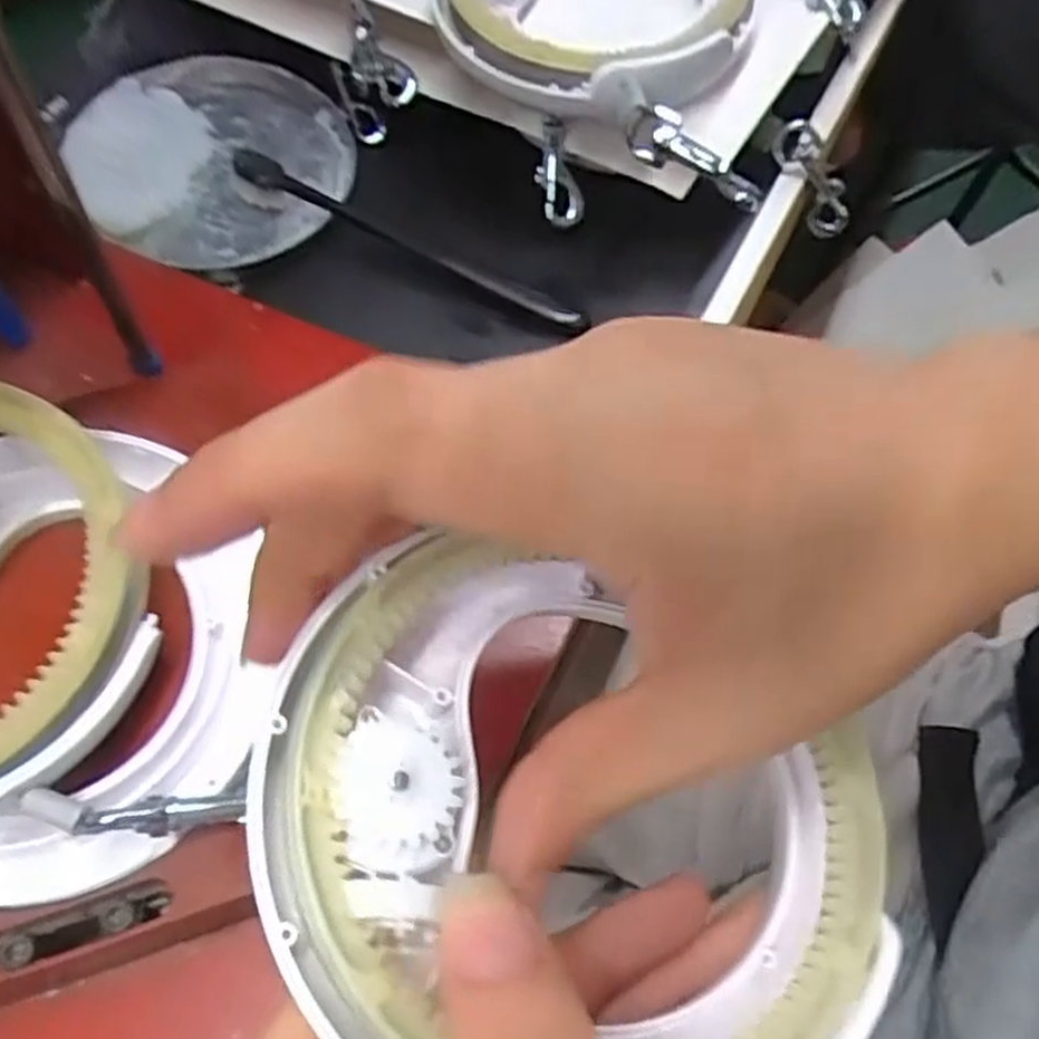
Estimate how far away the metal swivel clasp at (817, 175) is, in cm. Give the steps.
Edges: (786, 122), (840, 235)
True size ≈ 6.0 cm
Apparent size = √((840 − 786)² + (235 − 122)²) = 125 px
Focal length ≈ 880 px
Depth = focal length × true size ÷ apparent size = 880 × 6.0 ÷ 125 = 42.2 cm
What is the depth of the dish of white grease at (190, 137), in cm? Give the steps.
Edges: (63, 161), (357, 161)
True size ≈ 13.6 cm
Apparent size = 357 − 63 = 294 px
Depth = focal length × true size ÷ apparent size = 880 × 13.6 ÷ 294 = 40.7 cm
